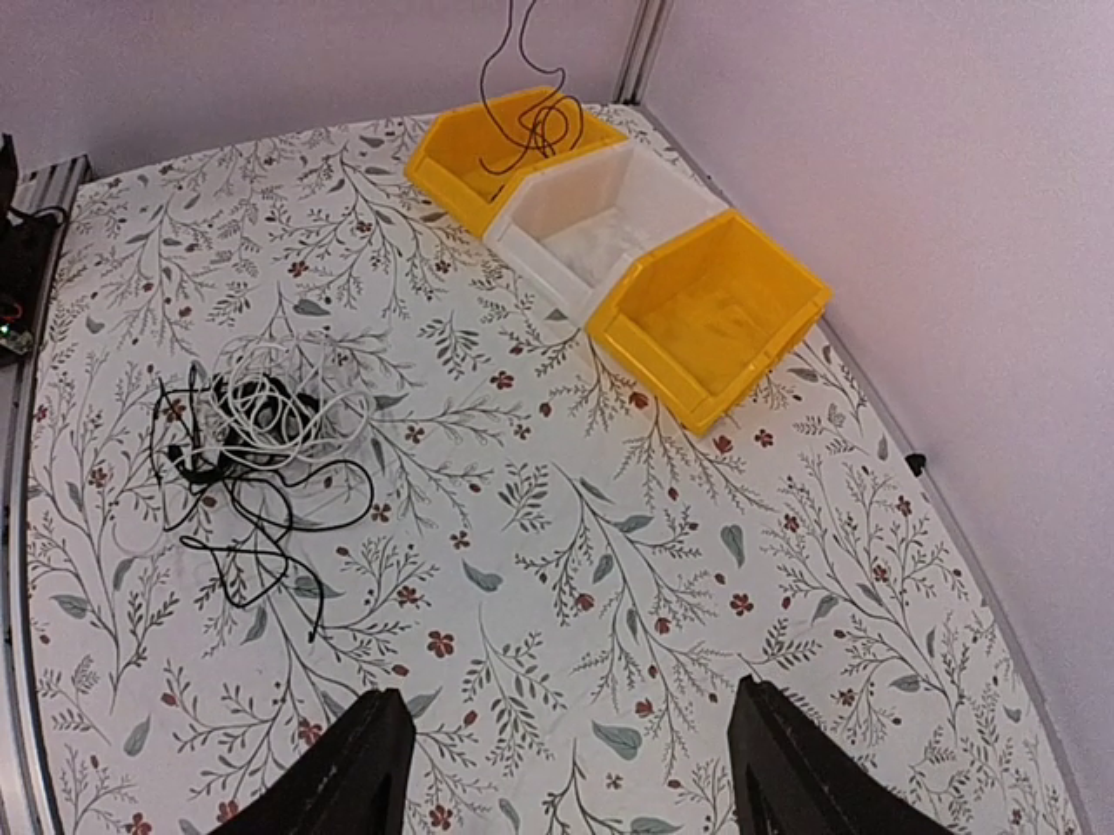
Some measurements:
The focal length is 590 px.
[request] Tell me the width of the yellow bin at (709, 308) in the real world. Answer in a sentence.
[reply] I'd put it at 0.123 m.
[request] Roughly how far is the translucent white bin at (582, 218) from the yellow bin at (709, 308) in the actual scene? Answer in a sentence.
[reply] My estimate is 0.150 m.
